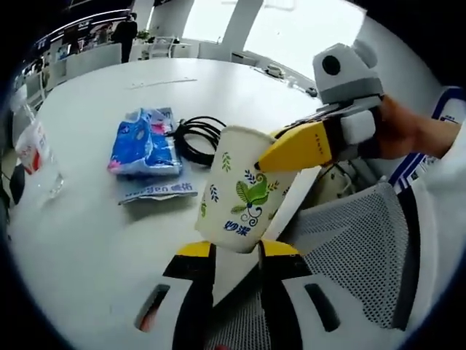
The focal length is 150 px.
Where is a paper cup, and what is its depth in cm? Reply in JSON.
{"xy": [243, 197], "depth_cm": 9.6}
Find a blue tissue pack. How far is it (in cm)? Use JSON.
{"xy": [143, 151], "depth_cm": 17.6}
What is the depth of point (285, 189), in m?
0.10
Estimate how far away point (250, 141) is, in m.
0.10
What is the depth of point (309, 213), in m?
0.22
